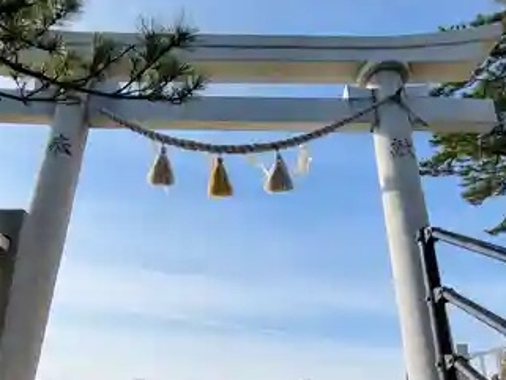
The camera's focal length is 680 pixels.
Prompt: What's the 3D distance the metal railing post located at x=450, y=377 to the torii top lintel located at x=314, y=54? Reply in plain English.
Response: The torii top lintel located at x=314, y=54 lies at a distance from the metal railing post located at x=450, y=377 of about 2.79 metres.

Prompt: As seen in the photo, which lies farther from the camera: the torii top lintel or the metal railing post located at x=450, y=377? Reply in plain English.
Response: For the torii top lintel versus the metal railing post located at x=450, y=377, the deeper object is the torii top lintel.

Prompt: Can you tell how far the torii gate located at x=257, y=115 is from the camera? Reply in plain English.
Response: The range from the camera to the torii gate located at x=257, y=115 is 4.52 metres.

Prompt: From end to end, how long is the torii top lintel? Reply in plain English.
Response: The length of the torii top lintel is about 3.26 metres.

